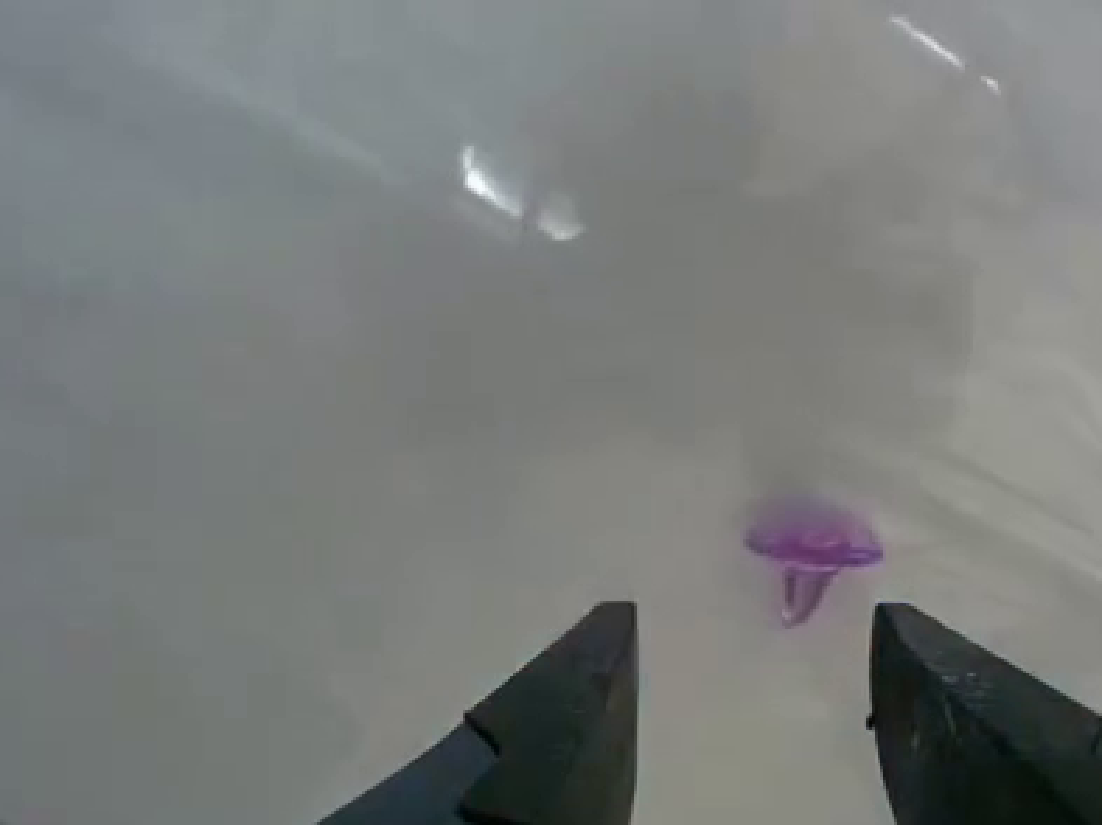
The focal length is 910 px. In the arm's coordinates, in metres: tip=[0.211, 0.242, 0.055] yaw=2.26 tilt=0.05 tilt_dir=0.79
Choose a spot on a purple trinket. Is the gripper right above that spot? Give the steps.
Purple trinket: pixel (800, 548)
Going straight down, the gripper lands at: (749, 475)
Error right in the picture ≈ 0.011 m
Error up in the picture ≈ -0.014 m
Picture right, in the arm's axes = (cos(yaw), sin(yaw)) = (cos(2.26), sin(2.26)) = (-0.636, 0.772)
Picture up, in the arm's axes = (-sin(yaw), cos(yaw)) = (-0.772, -0.636)
Move = error right · picture right + error up · picture up = 0.011 · (-0.636, 0.772) + (-0.014) · (-0.772, -0.636) = (0.004, 0.017) m
Goal = tip + move = (0.211, 0.242) + (0.004, 0.017) = (0.215, 0.259) m
Distance to move = √(0.004² + 0.017²) = 0.017 m
Lined up (within 0.02 m)? 0.017 < 0.02, so yes
